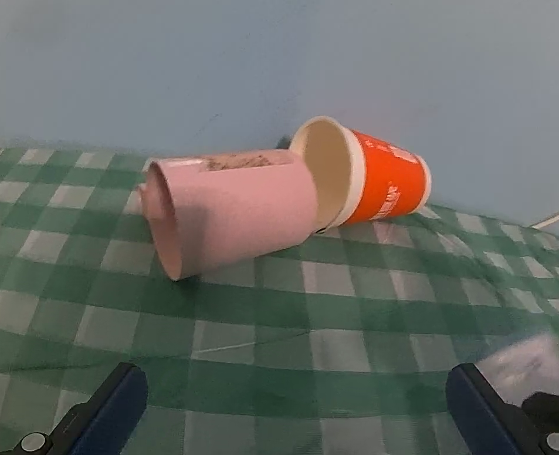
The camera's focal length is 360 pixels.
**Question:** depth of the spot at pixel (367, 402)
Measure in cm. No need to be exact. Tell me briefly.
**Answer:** About 19 cm from the camera.

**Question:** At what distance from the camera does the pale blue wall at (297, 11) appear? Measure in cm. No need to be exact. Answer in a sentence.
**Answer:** The pale blue wall at (297, 11) sits about 26 cm away.

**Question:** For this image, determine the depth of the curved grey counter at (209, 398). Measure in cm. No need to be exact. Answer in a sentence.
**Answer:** This image doesn't seem to have a curved grey counter in it.

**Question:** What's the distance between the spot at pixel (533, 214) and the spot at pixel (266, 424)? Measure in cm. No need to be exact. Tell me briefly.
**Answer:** About 42 cm, straight-line.

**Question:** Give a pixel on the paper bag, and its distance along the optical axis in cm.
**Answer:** I don't see a paper bag.

